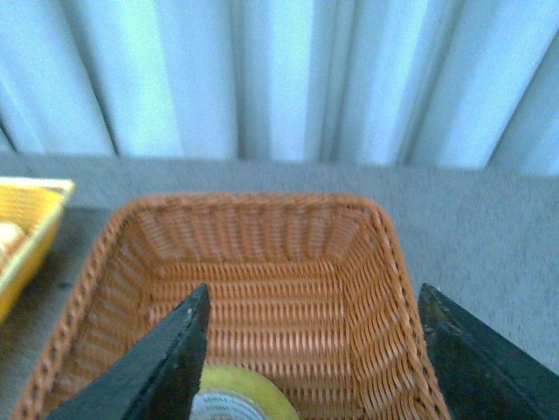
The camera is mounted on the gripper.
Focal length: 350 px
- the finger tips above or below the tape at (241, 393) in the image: Above.
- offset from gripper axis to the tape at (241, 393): 30 mm left, then 121 mm down.
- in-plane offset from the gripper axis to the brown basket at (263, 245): 25 mm left, then 121 mm down.
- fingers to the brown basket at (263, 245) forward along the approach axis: 196 mm.
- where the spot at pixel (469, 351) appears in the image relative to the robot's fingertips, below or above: Below.
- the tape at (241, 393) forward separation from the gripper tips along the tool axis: 46 mm.
